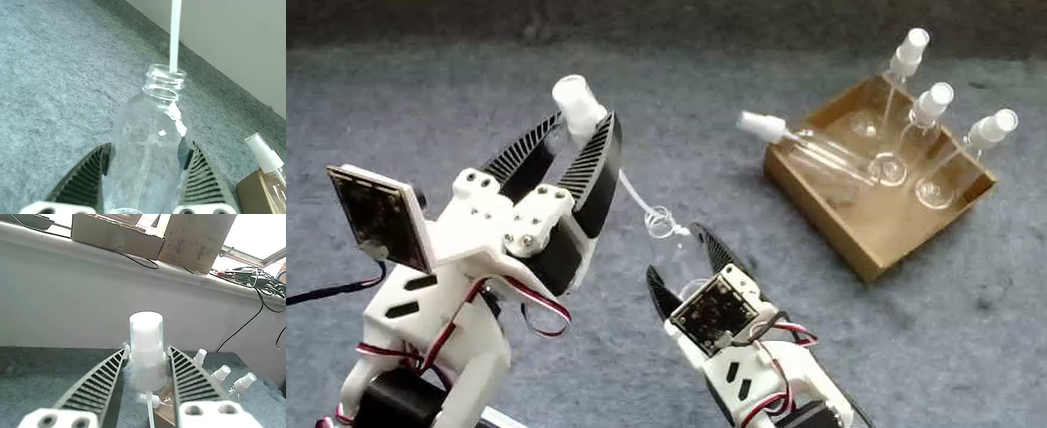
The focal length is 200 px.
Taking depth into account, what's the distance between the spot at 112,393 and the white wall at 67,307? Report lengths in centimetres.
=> 42.4cm
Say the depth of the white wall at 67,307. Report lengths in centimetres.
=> 48.1cm
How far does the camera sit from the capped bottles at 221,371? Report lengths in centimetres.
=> 37.7cm
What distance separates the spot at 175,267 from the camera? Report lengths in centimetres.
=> 51.3cm
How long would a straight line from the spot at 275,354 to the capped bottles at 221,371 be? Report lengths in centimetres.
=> 69.8cm
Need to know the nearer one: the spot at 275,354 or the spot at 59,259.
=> the spot at 59,259
